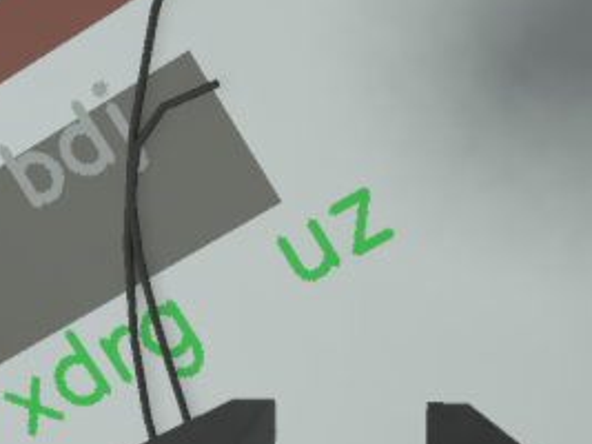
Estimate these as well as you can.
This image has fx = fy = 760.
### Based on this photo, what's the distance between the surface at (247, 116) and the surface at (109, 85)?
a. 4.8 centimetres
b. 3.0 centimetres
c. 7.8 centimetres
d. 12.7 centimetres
a

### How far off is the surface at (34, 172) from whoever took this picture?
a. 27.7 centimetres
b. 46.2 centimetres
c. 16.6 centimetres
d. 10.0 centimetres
a

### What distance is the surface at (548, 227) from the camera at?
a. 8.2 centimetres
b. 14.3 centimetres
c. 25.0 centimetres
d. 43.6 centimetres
c

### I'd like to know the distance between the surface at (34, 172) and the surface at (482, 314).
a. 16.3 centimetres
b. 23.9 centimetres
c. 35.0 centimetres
a

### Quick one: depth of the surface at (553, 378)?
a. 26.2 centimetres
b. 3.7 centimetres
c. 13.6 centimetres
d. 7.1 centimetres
a

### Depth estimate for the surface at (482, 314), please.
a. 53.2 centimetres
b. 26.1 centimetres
b

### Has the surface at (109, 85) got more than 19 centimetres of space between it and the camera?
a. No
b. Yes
b

